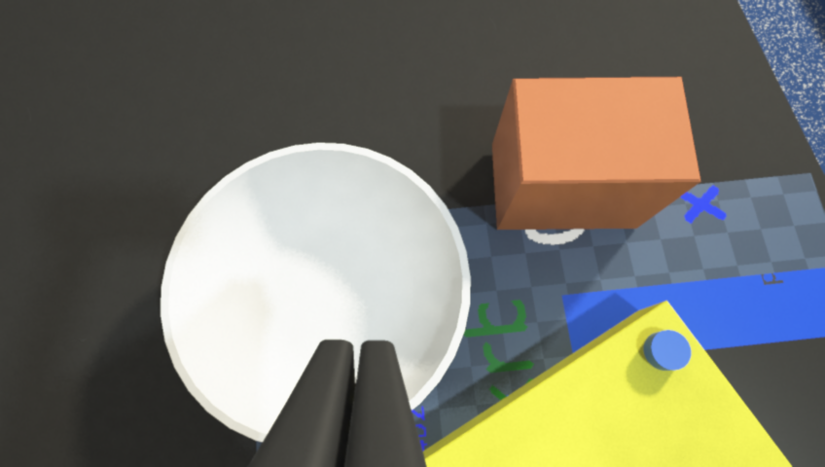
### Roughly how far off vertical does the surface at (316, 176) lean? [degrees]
35

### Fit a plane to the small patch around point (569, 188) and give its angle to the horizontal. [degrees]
90

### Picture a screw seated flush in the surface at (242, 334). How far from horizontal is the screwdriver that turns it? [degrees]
55

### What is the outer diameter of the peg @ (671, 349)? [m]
0.015

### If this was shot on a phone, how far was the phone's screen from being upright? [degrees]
73

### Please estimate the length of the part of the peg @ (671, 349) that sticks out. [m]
0.007

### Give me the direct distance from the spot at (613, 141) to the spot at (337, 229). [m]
0.123

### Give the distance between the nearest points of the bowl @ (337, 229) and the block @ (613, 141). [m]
0.023

